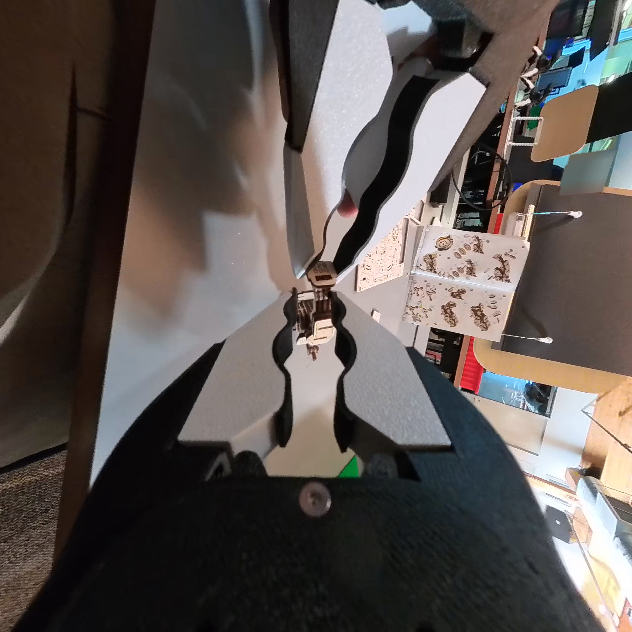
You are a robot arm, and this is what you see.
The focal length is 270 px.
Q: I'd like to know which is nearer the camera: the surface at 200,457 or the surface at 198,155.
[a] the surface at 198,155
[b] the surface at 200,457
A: b
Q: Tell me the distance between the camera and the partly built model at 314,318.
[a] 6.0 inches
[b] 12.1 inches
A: a
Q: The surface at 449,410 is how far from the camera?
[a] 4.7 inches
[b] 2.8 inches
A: b
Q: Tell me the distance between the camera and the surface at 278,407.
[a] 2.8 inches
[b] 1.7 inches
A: a
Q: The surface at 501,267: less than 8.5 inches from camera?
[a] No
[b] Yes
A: a
